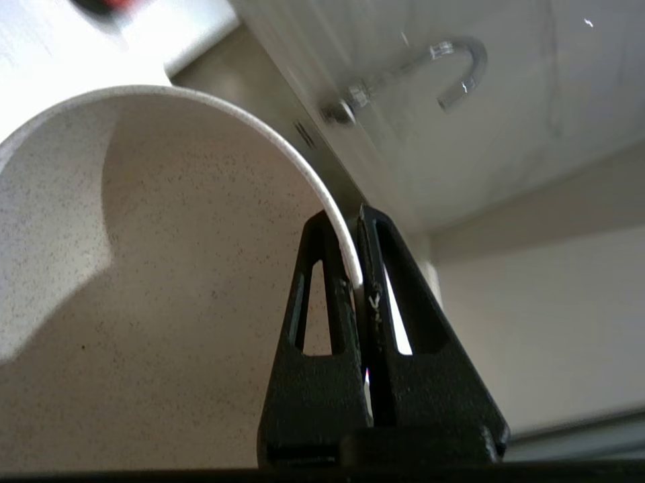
In this picture, how far from the camera is the cream-white speckled bowl at (138, 282)? Roughly is fine. Don't use digits.
Eighteen centimetres.
How much more distant from the viewpoint is the surface at (582, 257) than the surface at (144, 126)? Roughly is fine. Don't use digits.
Sixty-six centimetres.
What's the camera's distance to the surface at (418, 209)? Roughly is fine. Don't use digits.
One hundred twelve centimetres.
Between the surface at (11, 276) and the surface at (471, 289), which is at greater depth?
The surface at (471, 289).
How far from the camera would you say the surface at (460, 299) is? Roughly is fine. Don't use digits.
Ninety-two centimetres.
Distance, the cream-white speckled bowl at (138, 282) to the surface at (144, 126)? Roughly is fine. Don't use digits.
Seven centimetres.
How far back from the lens is the surface at (115, 328)? Roughly is fine. Don't use digits.
Eighteen centimetres.
How much distance lies between the surface at (471, 289) and the surface at (115, 328), point to point? Roughly is fine. Don't use digits.
Eighty-four centimetres.
